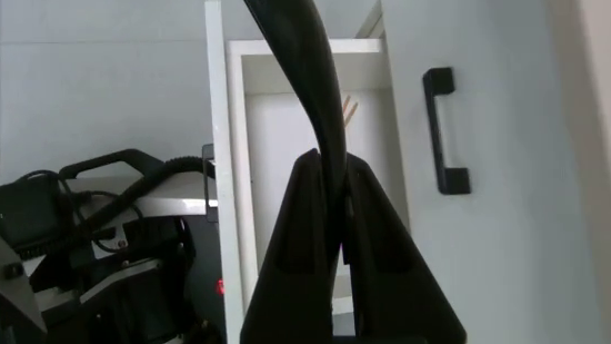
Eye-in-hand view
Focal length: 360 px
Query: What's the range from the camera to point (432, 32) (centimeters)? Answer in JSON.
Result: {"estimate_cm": 29.8}
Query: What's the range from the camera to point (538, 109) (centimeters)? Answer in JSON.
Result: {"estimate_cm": 19.6}
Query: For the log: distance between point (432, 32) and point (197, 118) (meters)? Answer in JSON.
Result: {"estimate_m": 0.671}
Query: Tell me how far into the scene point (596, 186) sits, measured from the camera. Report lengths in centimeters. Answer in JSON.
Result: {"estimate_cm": 15.7}
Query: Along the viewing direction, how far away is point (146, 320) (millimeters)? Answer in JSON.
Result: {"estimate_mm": 637}
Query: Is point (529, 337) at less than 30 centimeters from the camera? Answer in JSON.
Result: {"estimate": true}
